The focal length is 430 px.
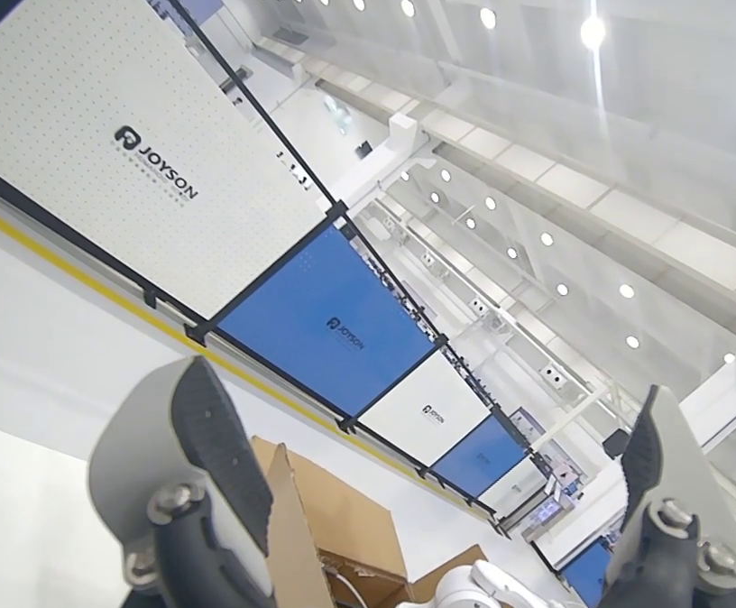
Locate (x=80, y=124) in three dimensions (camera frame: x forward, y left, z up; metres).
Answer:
(2.030, 1.191, 0.737)

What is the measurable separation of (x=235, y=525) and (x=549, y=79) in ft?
21.929

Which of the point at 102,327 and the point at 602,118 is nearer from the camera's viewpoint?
the point at 102,327

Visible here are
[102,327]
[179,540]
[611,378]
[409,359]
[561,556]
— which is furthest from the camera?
[611,378]

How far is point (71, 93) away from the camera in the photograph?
197.1 cm

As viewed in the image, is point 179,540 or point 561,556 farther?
point 561,556

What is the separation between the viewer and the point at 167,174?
88.16 inches

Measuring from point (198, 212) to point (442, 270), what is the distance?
5461 mm

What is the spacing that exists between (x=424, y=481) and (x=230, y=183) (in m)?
3.334

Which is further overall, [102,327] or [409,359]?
[409,359]

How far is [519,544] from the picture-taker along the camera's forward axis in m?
5.311

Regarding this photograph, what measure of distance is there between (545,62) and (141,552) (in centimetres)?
662.1

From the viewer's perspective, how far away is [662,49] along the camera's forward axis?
13.655 ft

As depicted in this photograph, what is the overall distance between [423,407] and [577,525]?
3.572 metres

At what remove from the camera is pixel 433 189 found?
8185 millimetres

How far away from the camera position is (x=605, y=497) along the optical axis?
17.463ft

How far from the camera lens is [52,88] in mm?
1940

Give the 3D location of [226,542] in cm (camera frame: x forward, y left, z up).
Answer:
(7.6, 2.6, -4.3)

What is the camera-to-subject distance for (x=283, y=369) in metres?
3.046

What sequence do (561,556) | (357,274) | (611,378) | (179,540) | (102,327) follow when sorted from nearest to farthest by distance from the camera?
1. (179,540)
2. (102,327)
3. (357,274)
4. (561,556)
5. (611,378)

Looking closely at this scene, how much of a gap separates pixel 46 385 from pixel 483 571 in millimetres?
1632

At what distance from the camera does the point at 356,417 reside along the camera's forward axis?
3547 mm

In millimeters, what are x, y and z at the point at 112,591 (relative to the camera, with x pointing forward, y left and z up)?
(437, 269, -296)
